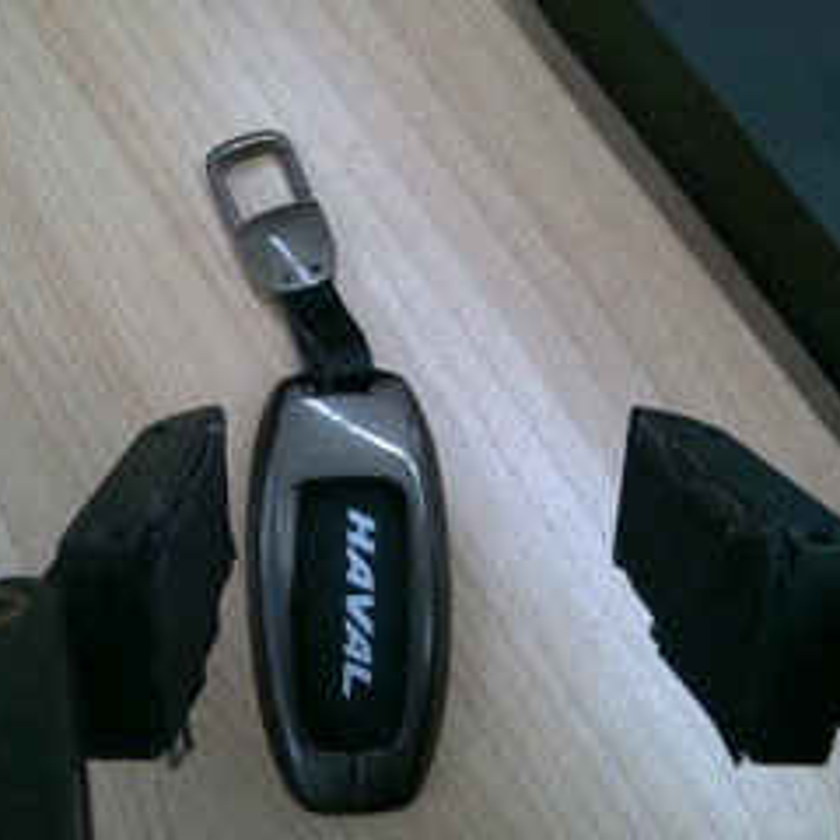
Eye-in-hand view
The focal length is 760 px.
Q: Reading the picture as a north-up map, is the grey metal clasp further north than the glossy HAVAL car key fob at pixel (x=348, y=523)?
A: yes
Q: To centre the grey metal clasp, which direction would be counterproductive to pan, right or left?
A: right
Q: Ranking the objects by how close they appear to the image's bottom edge, closest first, does the glossy HAVAL car key fob rank above the grey metal clasp?
A: yes
